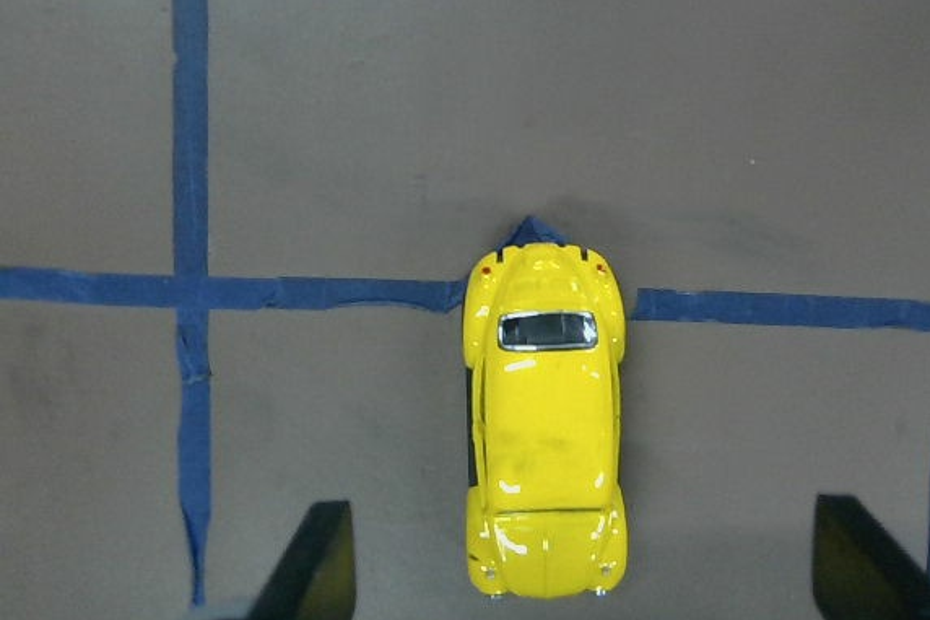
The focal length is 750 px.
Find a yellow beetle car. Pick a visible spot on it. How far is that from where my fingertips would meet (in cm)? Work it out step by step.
Where the fingertips would meet: at (580, 521), depth ~ 16.0 cm
Yellow beetle car: at (543, 316), depth ~ 20.3 cm
Ahead = object depth - fingertip depth = 20.3 - 16.0 = 4.3 cm
Right of the fingertips ~ -0.7 cm
Down from the fingertips ~ -3.9 cm
Total distance = sqrt(ahead**2 + right**2 + down**2) = sqrt(4.3**2 + (-0.7)**2 + (-3.9)**2) = 5.8 cm
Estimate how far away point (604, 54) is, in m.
0.225
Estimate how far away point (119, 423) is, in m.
0.234
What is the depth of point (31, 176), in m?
0.225
